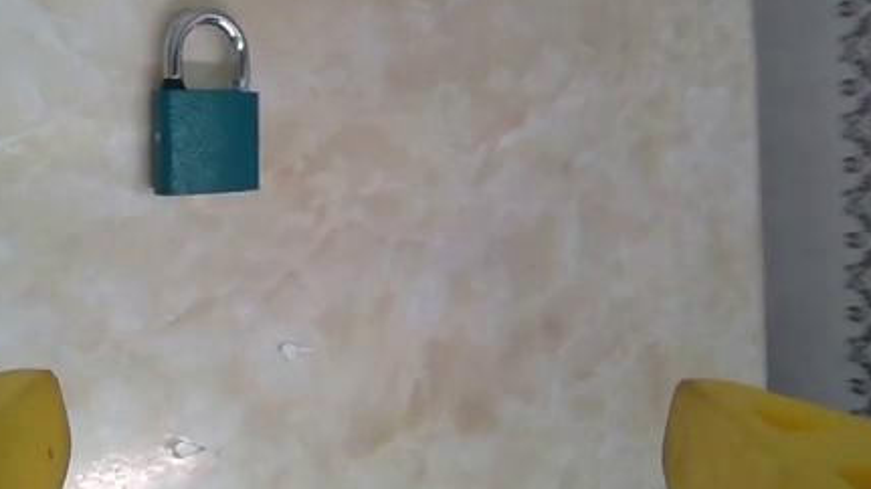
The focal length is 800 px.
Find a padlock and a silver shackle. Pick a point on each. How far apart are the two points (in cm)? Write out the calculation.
Padlock: at (201, 128), depth ≈ 26.1 cm
Silver shackle: at (192, 19), depth ≈ 26.8 cm
Offset in the image plane ≈ 3.7 cm
Depth offset = 26.8 - 26.1 = 0.7 cm
Total distance = sqrt(offset in the image plane^2 + depth offset^2) = sqrt(3.7^2 + 0.7^2) = 3.8 cm
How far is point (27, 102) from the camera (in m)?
0.236
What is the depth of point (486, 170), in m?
0.379
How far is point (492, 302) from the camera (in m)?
0.384
